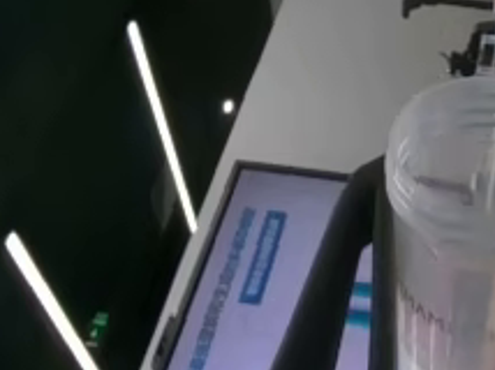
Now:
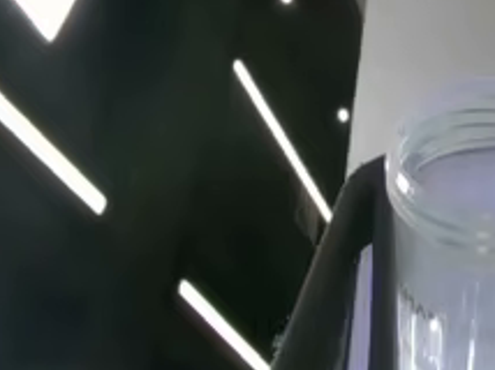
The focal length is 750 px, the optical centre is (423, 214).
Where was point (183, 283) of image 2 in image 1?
[12, 236]
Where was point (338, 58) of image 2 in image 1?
[238, 49]
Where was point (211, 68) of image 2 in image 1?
[103, 22]
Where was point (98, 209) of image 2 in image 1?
out of view
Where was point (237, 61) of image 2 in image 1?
[132, 22]
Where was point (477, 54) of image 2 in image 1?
[378, 84]
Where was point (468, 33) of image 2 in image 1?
[374, 62]
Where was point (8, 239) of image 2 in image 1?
out of view
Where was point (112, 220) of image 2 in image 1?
out of view
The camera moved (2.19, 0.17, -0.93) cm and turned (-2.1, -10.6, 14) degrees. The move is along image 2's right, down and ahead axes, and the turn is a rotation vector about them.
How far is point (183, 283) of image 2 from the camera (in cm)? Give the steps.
Match in image 1: (12, 236)
Lens distortion: small
With the camera's turn undone = (12, 236) rotated by (2.1, 10.6, -14) degrees = (190, 283)
Disparity in x = 190 - 183 = 7 px, too small to triangulate
Depth by eye ≈ 469.7 cm
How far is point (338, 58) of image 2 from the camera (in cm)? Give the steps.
Match in image 1: (238, 49)
Lens distortion: small
With the camera's turn undone = (238, 49) rotated by (2.1, 10.6, -14) degrees = (342, 58)
Disparity in x = 342 - 338 = 4 px, too small to triangulate
Depth by eye ≈ 591.7 cm
